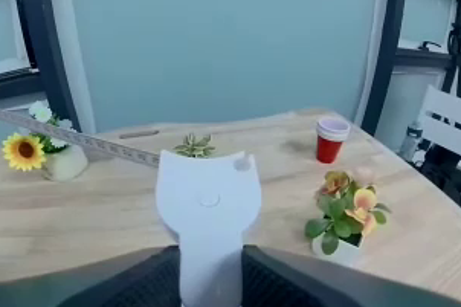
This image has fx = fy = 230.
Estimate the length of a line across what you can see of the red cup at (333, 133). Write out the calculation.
True size ≈ 10.6 cm
Endpoints: (333, 116), (333, 161)
Apparent size = 161 − 116 = 45 px
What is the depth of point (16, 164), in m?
0.41
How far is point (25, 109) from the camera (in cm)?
86.1
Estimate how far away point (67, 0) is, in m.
0.75
